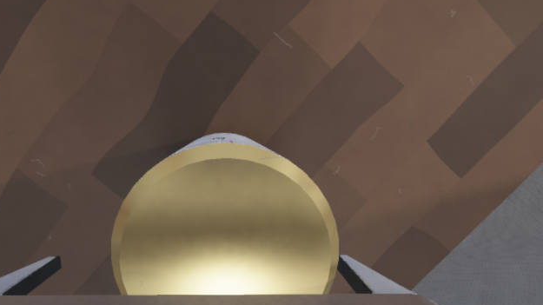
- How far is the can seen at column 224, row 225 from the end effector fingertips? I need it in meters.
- 0.032 meters
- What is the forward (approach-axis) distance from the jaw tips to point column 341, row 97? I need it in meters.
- 0.088 meters
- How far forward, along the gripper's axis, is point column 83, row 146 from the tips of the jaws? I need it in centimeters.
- 8.5 centimeters
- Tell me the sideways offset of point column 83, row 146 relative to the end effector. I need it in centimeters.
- left by 8.0 centimeters
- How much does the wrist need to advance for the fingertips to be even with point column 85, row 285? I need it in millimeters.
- 88 millimeters
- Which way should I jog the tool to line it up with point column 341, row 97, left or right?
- right
